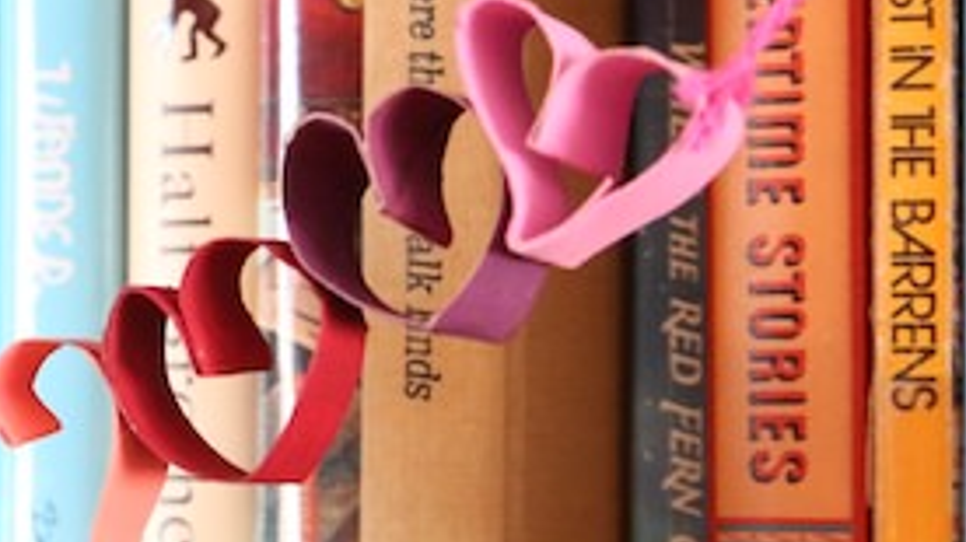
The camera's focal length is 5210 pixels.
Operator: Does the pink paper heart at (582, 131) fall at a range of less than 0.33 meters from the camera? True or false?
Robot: false
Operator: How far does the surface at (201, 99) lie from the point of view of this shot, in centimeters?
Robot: 98.6 centimeters
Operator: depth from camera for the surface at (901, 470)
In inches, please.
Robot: 36.4 inches
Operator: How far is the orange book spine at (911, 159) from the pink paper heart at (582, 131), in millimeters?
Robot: 158 millimeters
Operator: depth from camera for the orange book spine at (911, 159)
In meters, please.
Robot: 0.926 meters
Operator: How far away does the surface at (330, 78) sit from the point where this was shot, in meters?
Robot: 0.966 meters
